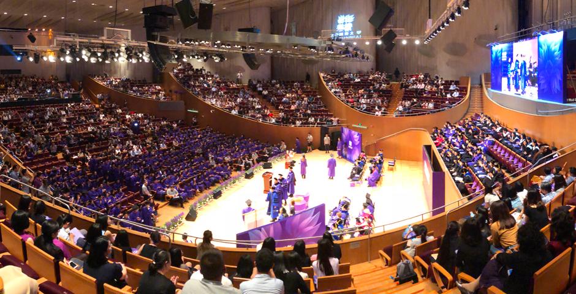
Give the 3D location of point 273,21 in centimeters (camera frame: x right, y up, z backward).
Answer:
(-118, 1030, -3638)

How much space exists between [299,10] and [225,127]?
42.5ft

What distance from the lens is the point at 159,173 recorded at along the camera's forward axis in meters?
16.2

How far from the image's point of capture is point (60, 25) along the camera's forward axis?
30.3 metres

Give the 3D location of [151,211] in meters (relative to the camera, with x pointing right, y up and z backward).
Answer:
(-3.93, -1.84, -12.77)

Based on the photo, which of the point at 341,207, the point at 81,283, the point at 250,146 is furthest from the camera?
the point at 250,146

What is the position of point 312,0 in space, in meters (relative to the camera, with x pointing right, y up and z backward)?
(1.91, 11.25, -34.25)

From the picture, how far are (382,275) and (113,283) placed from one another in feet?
13.1

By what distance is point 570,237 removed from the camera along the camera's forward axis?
3.87m

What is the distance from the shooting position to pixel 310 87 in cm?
3244

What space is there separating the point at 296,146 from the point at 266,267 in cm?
2195

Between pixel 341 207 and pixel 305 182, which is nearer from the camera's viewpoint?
pixel 341 207

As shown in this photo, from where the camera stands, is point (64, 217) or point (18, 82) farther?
point (18, 82)

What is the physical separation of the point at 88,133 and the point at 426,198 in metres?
15.4

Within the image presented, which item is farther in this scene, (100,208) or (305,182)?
(305,182)

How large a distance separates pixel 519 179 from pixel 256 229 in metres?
5.62

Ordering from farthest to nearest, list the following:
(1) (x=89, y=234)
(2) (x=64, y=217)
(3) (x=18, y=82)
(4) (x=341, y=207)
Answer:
(3) (x=18, y=82)
(4) (x=341, y=207)
(2) (x=64, y=217)
(1) (x=89, y=234)

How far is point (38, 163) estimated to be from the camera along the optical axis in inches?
643

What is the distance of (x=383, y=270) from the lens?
7.05 metres

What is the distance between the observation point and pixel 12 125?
20.8 meters

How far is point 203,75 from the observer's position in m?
32.3

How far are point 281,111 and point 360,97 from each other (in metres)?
5.03

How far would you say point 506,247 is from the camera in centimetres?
464
